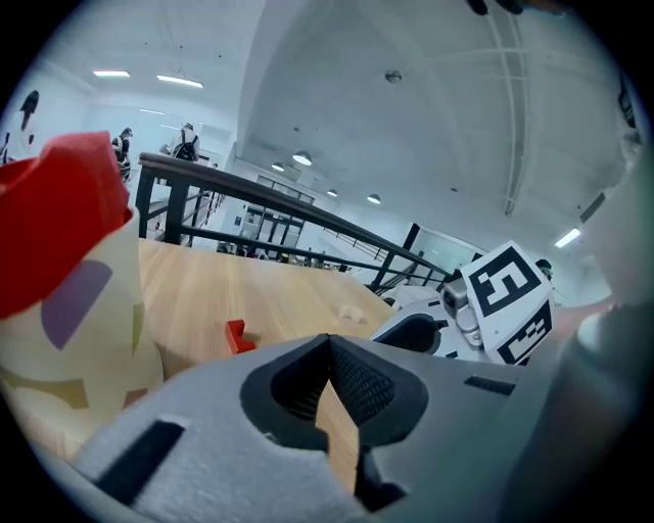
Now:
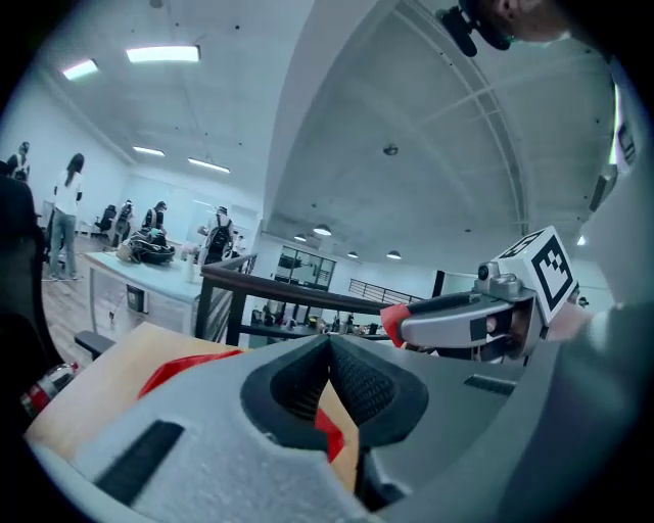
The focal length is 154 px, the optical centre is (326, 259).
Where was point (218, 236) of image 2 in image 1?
[181, 153]
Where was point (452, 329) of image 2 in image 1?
moved
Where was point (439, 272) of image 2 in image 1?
[415, 225]
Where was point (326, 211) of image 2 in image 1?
[309, 140]
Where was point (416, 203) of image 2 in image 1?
[408, 148]
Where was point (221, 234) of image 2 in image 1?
[185, 151]
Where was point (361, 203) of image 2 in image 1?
[349, 135]
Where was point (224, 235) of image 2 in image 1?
[188, 152]
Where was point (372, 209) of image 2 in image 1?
[360, 145]
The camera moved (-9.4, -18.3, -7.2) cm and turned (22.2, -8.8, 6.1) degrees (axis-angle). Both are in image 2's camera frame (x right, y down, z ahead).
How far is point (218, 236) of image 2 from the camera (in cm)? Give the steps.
Same point in image 1: (181, 153)
Lens distortion: too large to triangulate
Depth: about 202.4 cm
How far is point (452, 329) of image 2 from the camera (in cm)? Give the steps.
Same point in image 1: it moved, so can't triangulate
Depth: about 9.7 cm
